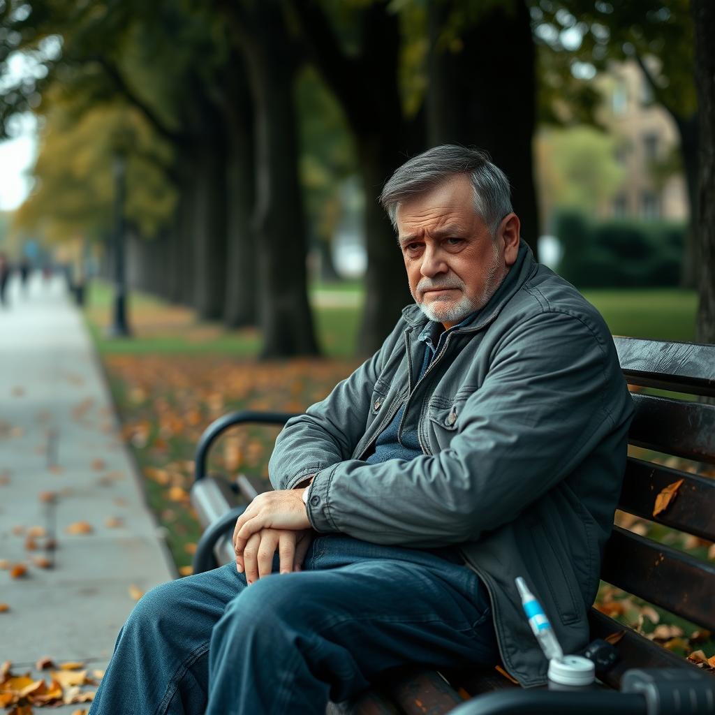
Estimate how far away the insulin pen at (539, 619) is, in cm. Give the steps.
Edge pixels: (517, 577), (556, 659)
Real size parallel to the image plane ~ 18.4 cm
Size in the image = sqrt((556 - 517)**2 + (659 - 577)**2) = 91 px
Focal length ~ 1100 px
Distance = focal length * real size / size in the image = 1100 * 18.4 / 91 = 222.4 cm
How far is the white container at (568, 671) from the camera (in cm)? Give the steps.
Edge pixels: (547, 671), (594, 671)
Real size parallel to the image plane ~ 9.2 cm
Size in the image = 594 - 547 = 47 px
Distance = focal length * real size / size in the image = 1100 * 9.2 / 47 = 215.3 cm
